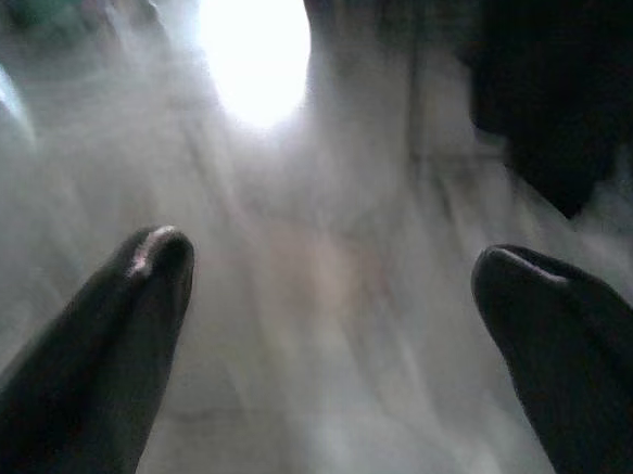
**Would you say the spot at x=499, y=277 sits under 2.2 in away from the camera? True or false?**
False

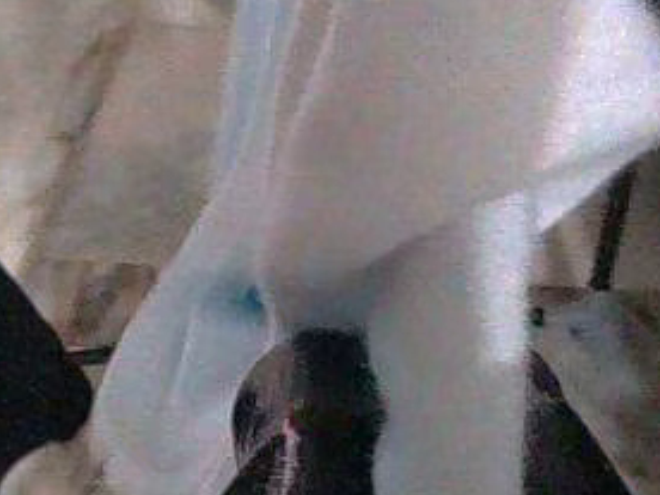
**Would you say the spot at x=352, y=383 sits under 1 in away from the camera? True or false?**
False

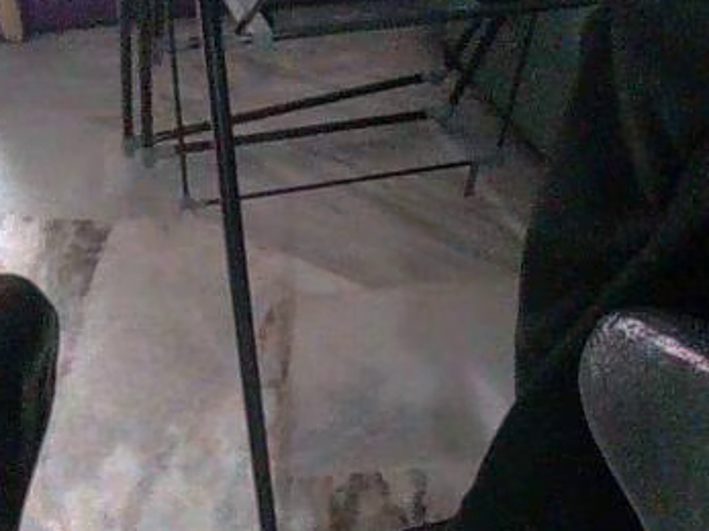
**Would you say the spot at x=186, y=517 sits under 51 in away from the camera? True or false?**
True

